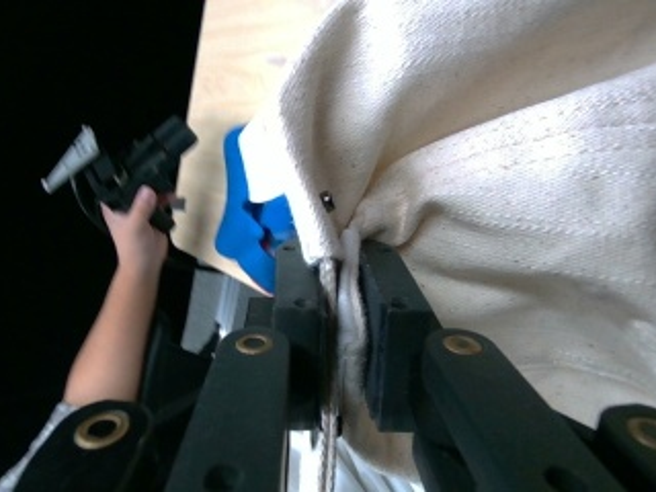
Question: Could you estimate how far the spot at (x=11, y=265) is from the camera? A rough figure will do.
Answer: About 44 inches.

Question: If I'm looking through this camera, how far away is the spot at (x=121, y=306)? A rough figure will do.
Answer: About 22 inches.

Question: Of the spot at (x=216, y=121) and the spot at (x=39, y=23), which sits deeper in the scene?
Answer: The spot at (x=39, y=23).

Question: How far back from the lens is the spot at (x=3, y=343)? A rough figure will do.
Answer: About 45 inches.

